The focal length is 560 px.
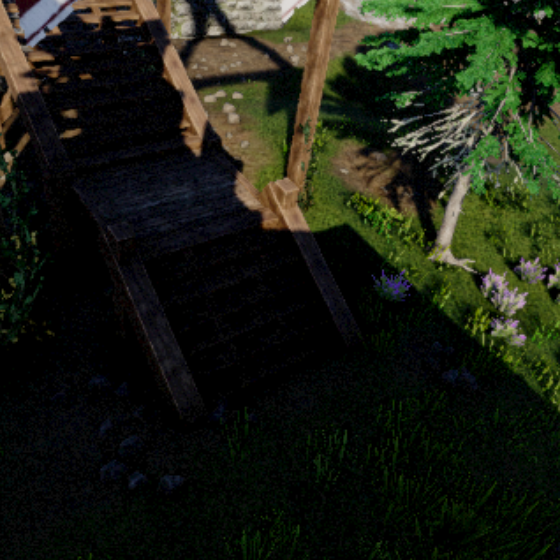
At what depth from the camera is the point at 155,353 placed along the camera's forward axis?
8.11 meters

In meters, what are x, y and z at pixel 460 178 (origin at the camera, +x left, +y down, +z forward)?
(-3.50, -1.98, 10.83)

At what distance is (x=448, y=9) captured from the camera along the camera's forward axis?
31.5 feet

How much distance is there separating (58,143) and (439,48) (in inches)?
265

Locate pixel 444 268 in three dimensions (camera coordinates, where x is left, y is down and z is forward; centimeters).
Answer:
(-360, -28, 1228)

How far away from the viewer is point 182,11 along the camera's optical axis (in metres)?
20.2

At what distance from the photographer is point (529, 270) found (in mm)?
12320

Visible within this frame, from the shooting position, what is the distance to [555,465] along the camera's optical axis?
8206 mm

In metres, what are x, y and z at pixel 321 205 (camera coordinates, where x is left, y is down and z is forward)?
(-0.92, -1.68, 12.43)

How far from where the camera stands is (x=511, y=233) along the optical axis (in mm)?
13628

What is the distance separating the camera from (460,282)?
1199 cm

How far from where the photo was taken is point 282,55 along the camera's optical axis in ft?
64.6

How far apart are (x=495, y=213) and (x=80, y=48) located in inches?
407

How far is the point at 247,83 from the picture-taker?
1748 centimetres
